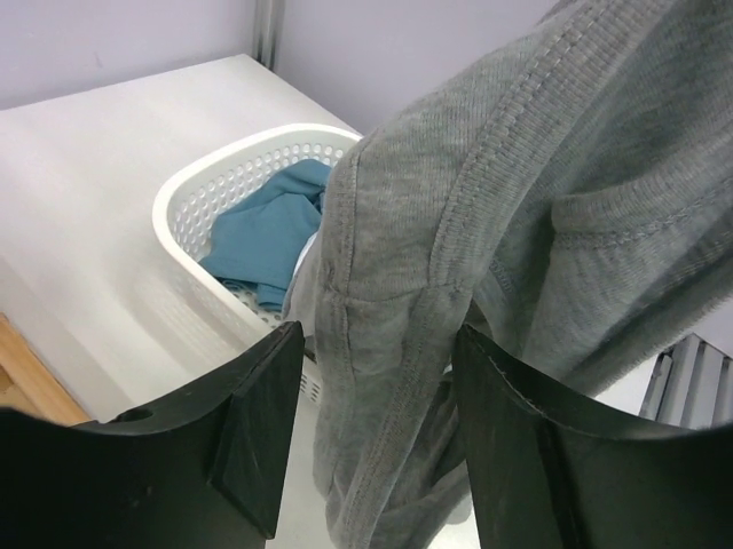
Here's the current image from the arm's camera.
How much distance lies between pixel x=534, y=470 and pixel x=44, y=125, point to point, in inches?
~23.3 in
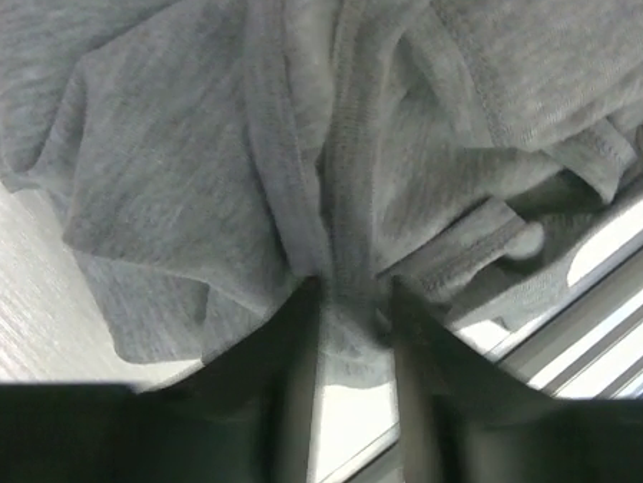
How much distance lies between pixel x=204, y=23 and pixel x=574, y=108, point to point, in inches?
~3.6 in
